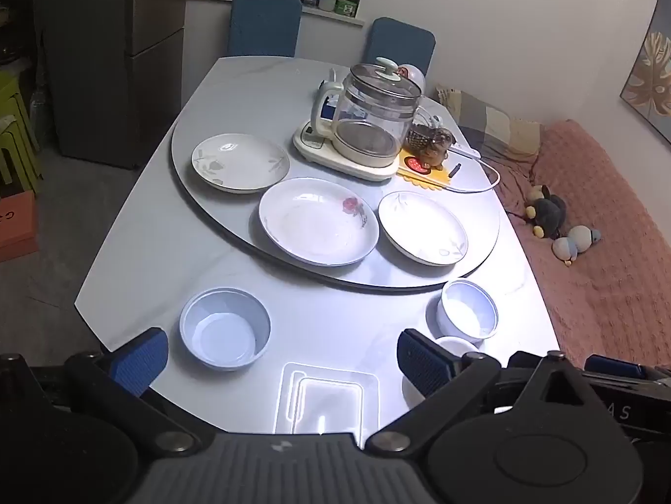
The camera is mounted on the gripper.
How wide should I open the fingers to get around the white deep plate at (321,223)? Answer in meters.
0.206 m
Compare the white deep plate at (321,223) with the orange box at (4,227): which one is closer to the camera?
the white deep plate
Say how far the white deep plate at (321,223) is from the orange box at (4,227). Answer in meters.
1.502 m
